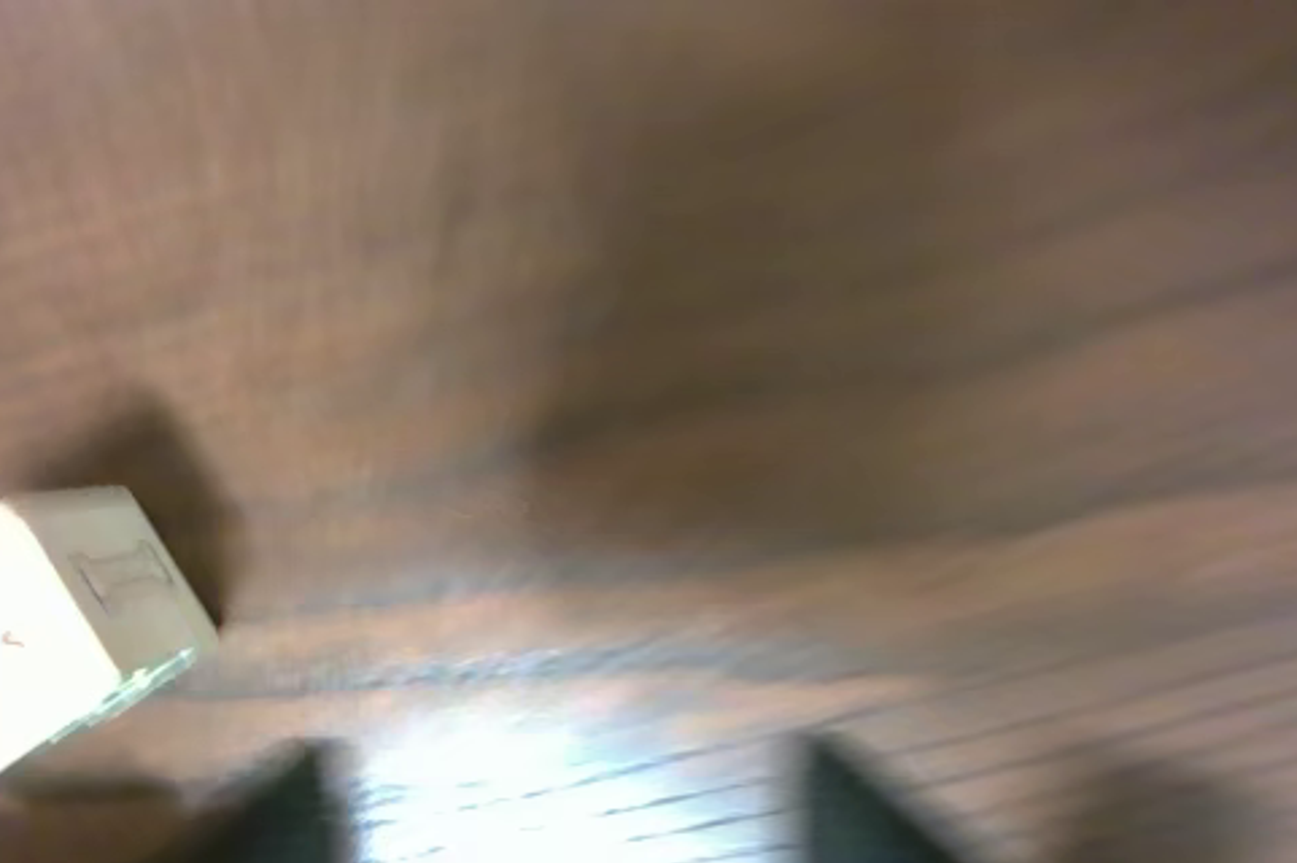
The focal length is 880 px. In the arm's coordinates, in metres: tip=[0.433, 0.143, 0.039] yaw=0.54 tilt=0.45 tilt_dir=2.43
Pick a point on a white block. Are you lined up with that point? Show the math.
White block: pixel (39, 621)
Going straight down, the gripper lands at: (600, 693)
Gap right in the image ≈ -0.077 m
Gap up in the image ≈ 0.015 m
Image right, in the arm's axes = (cos(yaw), sin(yaw)) = (cos(0.54), sin(0.54)) = (0.858, 0.514)
Image up, in the arm's axes = (-sin(yaw), cos(yaw)) = (-0.514, 0.858)
Move = gap right × image right + gap up × image up = -0.077 × (0.858, 0.514) + 0.015 × (-0.514, 0.858) = (-0.074, -0.027) m
Target = tip + move = (0.433, 0.143) + (-0.074, -0.027) = (0.359, 0.116) m
Distance to move = √((-0.074)² + (-0.027)²) = 0.079 m
Lined up (within 0.02 m)? 0.079 ≥ 0.02, so no
